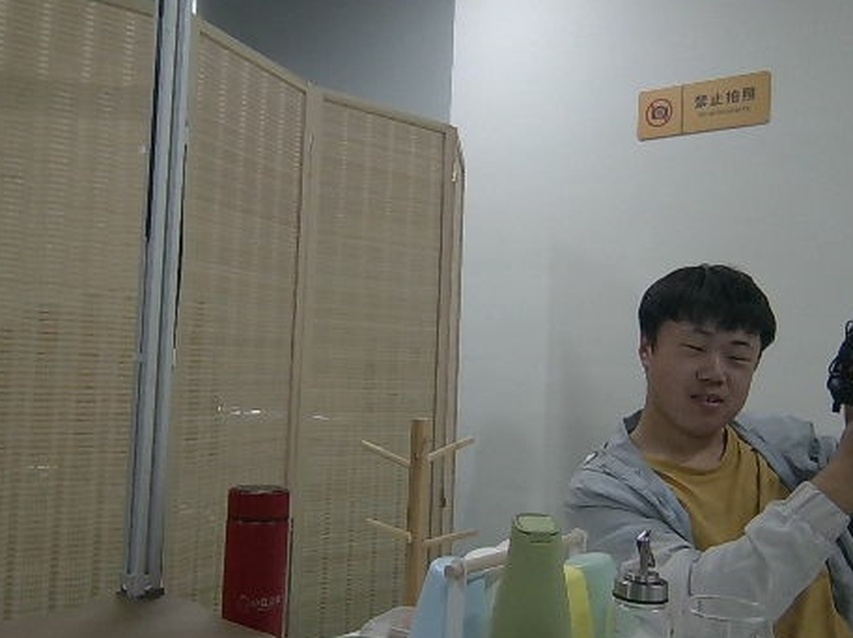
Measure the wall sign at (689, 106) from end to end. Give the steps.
True span ~ 38.5 cm
Edge pixels: (638, 114), (769, 96)
Span in the image = sqrt((769 - 638)**2 + (114 - 96)**2) = 132 px
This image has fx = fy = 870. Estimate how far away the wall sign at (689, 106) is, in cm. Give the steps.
Distance from the camera = focal length * true span / span in the image = 870 * 38.5 / 132 = 253.8 cm
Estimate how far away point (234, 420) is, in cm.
163.7
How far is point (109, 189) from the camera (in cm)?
140.7
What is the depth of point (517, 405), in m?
2.848
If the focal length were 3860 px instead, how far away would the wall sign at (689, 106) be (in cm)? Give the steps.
Distance from the camera = focal length * true span / span in the image = 3860 * 38.5 / 132 = 1125.8 cm
